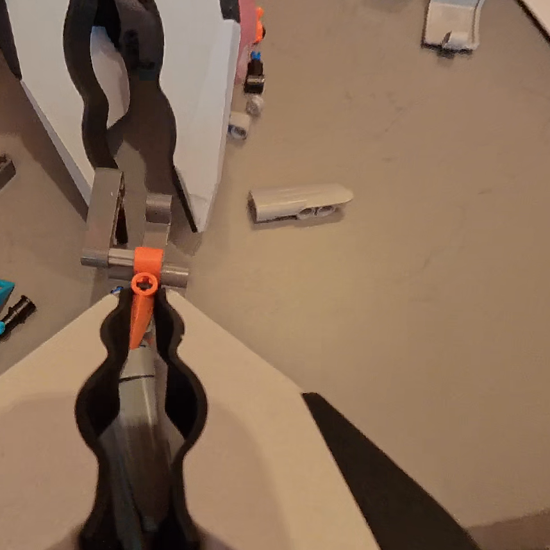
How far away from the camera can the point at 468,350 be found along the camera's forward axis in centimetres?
20.3

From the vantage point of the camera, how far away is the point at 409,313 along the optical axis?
0.21 m

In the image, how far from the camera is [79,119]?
17.2 centimetres

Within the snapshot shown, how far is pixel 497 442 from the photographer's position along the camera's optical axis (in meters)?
0.19

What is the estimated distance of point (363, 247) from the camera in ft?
0.73

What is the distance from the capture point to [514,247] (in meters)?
0.23

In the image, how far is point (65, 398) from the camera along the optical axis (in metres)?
0.08

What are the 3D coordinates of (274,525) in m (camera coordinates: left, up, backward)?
(0.001, -0.035, -0.069)

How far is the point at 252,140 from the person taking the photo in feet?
0.81

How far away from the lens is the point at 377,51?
0.29 m
